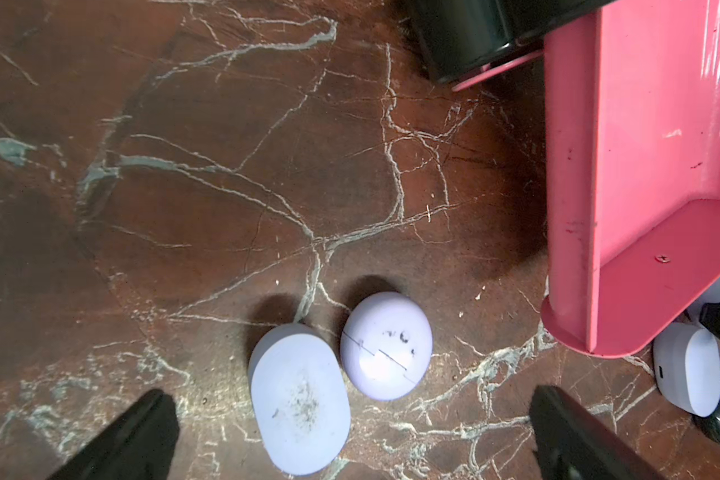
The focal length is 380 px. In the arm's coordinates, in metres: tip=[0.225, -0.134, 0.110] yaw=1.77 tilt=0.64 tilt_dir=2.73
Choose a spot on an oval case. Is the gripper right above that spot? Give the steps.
Oval case: pixel (299, 399)
Where the gripper would land: (275, 308)
Gap right in the picture ≈ 0.005 m
Gap up in the picture ≈ -0.031 m
Picture right, in the arm's axes = (cos(yaw), sin(yaw)) = (cos(1.77), sin(1.77)) = (-0.198, 0.980)
Picture up, in the arm's axes = (-sin(yaw), cos(yaw)) = (-0.980, -0.198)
Move = gap right × picture right + gap up × picture up = 0.005 × (-0.198, 0.980) + (-0.031) × (-0.980, -0.198) = (0.029, 0.011) m
New position = tip + move = (0.225, -0.134) + (0.029, 0.011) = (0.254, -0.123) m
Length of the move = √(0.029² + 0.011²) = 0.031 m
Lined up (within 0.02 m)? 0.031 ≥ 0.02, so no
